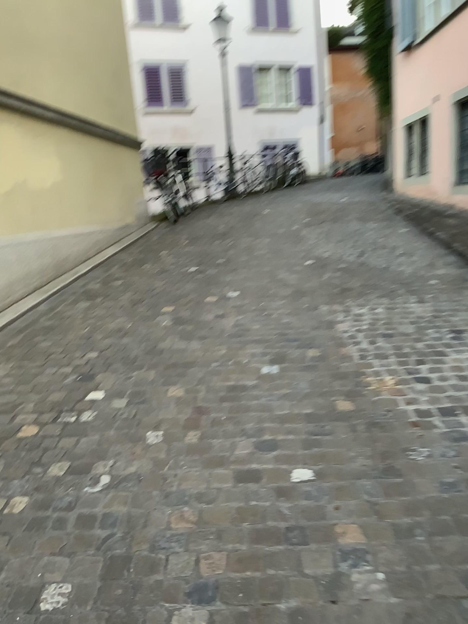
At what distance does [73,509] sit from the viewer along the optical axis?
1.88 m

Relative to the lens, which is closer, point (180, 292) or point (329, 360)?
point (329, 360)

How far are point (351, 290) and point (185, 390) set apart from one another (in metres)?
2.03

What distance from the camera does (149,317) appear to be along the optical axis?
153 inches

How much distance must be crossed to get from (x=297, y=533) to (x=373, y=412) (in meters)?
0.86

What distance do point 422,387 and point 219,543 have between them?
1.38 m

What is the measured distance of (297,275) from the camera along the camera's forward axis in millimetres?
4766

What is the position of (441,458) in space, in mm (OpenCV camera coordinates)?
(817, 601, 2033)

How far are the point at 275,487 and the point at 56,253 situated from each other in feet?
11.9

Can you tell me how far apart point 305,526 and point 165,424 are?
0.89m

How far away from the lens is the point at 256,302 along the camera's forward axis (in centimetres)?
407

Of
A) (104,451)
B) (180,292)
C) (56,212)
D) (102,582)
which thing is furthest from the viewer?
(56,212)

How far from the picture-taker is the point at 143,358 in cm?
316

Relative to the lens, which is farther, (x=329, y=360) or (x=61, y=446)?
(x=329, y=360)

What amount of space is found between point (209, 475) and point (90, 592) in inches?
24.5

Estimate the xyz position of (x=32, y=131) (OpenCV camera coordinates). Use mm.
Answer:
(-1785, -1539, 4594)

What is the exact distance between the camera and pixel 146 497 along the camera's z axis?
1918mm

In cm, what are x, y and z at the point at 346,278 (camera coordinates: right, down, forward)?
(101, -24, 461)

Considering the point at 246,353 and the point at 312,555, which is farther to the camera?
the point at 246,353

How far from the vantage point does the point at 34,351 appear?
3361 mm

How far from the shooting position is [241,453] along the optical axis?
216cm

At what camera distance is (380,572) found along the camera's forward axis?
1.53 m

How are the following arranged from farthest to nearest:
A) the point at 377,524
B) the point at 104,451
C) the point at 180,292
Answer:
the point at 180,292
the point at 104,451
the point at 377,524
